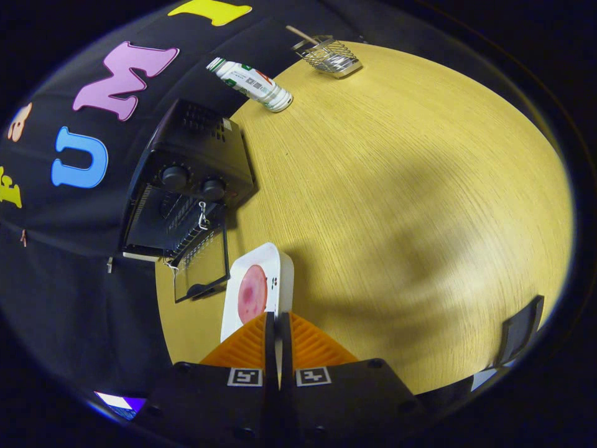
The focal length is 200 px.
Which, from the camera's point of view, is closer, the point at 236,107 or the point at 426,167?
the point at 426,167

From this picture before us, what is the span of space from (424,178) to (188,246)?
1.475ft

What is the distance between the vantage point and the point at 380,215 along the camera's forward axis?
213 mm

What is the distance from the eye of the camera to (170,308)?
21.05 inches

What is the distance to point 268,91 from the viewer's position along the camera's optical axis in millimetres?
314

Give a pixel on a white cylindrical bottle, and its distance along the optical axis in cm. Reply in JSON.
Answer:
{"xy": [250, 83], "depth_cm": 28.2}

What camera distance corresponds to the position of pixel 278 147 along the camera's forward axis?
345 millimetres

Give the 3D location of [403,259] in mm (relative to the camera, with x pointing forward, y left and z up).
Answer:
(187, -109, -40)

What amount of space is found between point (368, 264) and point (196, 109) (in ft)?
1.405

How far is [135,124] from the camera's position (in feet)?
1.475

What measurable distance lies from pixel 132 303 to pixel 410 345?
118.5 cm

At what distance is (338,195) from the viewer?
0.825 feet

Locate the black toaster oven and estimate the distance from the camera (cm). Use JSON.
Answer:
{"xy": [188, 180], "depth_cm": 25.6}

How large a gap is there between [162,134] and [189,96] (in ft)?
1.582

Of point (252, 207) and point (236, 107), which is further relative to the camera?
point (236, 107)

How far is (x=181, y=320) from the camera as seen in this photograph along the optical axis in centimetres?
46.8

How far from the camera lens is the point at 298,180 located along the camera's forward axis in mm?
298

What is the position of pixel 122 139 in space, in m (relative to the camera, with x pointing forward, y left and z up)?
(0.461, 0.624, 0.371)

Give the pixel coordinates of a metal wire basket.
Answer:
(329,57)

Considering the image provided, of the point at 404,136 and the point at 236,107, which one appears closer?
the point at 404,136
